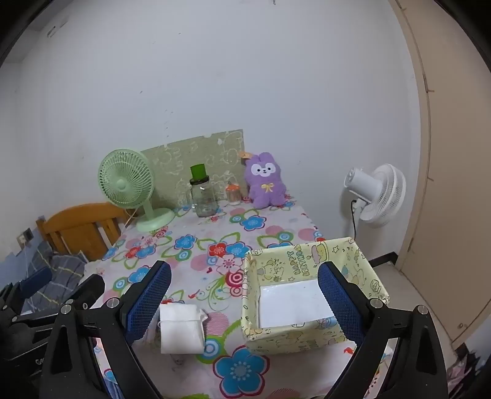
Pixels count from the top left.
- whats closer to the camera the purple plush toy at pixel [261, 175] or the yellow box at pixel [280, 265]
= yellow box
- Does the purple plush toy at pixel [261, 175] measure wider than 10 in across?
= no
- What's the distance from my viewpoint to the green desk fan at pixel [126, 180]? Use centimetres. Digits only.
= 51.5
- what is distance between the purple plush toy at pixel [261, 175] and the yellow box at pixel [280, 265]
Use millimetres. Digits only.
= 414
